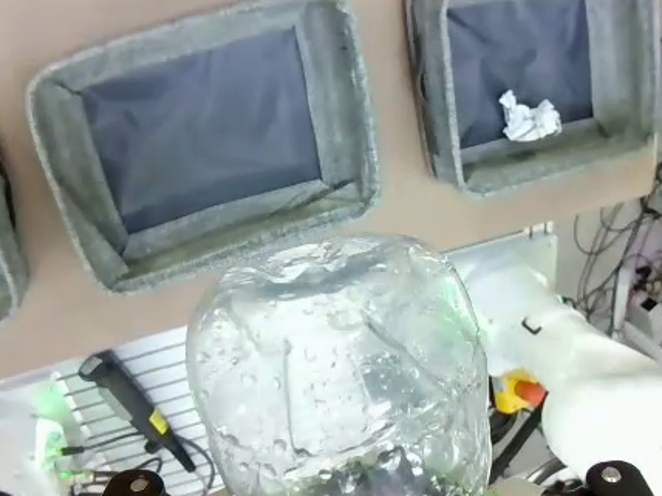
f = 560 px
I'm trying to tell which is farther from the camera, the surface at <266, 116> or the surface at <658, 254>. Reply in plain English. Answer: The surface at <658, 254> lies farther out.
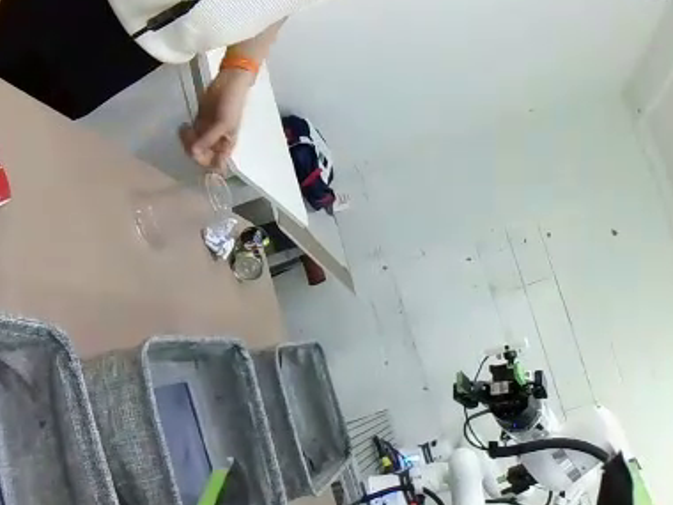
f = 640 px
I'm trying to tell which is farther from the camera, the surface at <317, 160> or the surface at <666, 426>. Reply in plain English. Answer: The surface at <666, 426> lies farther out.
